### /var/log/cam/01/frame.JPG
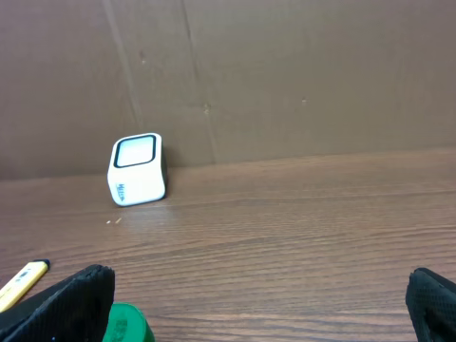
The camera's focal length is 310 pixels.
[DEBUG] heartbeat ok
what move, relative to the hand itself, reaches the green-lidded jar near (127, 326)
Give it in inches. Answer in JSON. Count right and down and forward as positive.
{"right_in": -3.6, "down_in": 4.4, "forward_in": 2.8}
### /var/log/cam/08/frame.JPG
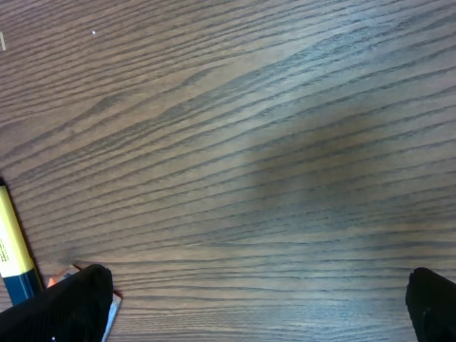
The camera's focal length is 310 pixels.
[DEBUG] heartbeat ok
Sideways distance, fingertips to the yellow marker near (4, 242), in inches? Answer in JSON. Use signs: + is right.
{"right_in": -8.3}
